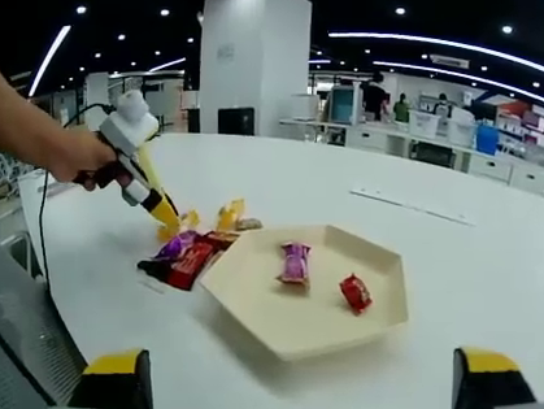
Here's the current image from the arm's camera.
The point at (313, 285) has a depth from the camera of 0.29 m.
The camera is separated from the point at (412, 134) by 2.16 m.
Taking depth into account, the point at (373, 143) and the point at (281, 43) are 1.69 m apart.
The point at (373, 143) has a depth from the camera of 2.34 m.
